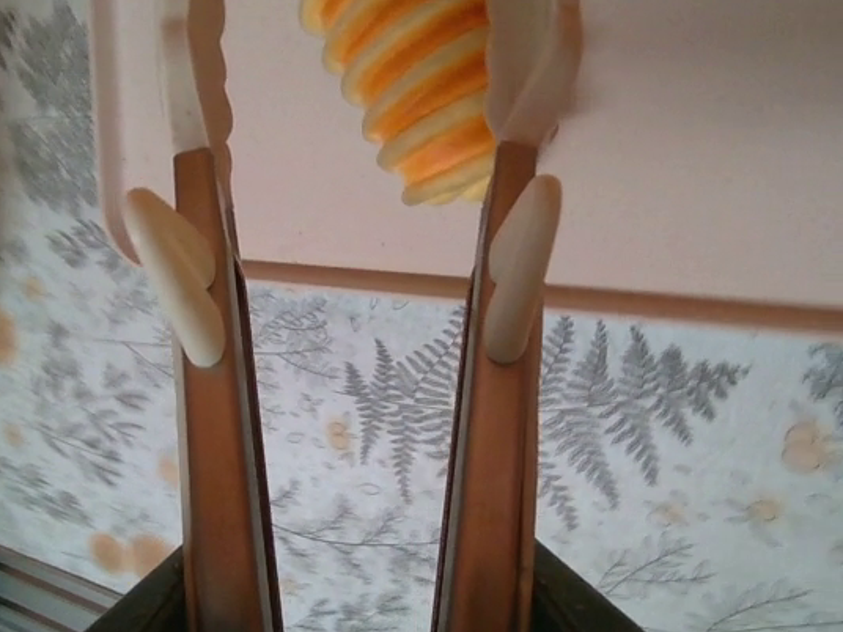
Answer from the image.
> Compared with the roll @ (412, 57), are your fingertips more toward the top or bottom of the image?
bottom
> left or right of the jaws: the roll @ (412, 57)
right
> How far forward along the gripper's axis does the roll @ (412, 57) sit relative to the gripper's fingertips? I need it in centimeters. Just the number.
14.6
